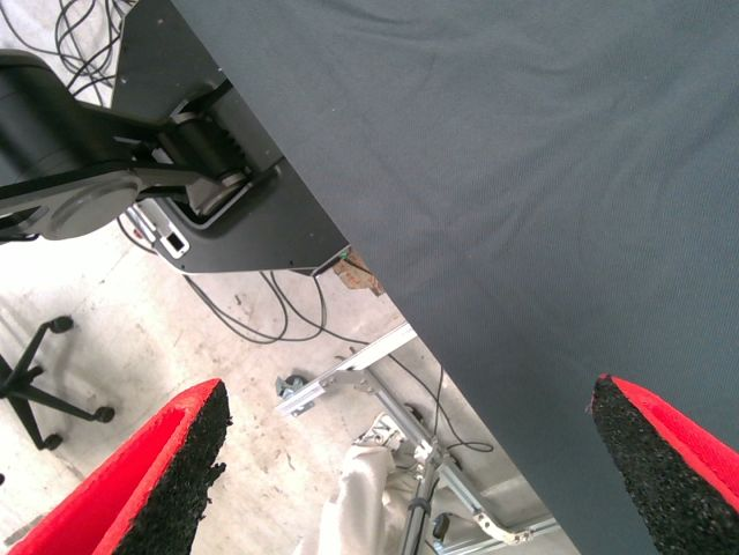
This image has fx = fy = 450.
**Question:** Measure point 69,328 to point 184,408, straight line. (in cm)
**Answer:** Estimated: 207.3 cm.

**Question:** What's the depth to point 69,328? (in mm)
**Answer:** About 1779 mm.

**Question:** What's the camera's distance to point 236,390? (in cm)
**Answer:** Roughly 166.6 cm from the viewpoint.

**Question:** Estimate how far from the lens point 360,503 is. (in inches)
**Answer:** That's 46.9 in.

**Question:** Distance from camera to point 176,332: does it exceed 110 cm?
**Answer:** yes

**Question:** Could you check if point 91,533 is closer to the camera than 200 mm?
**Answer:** yes

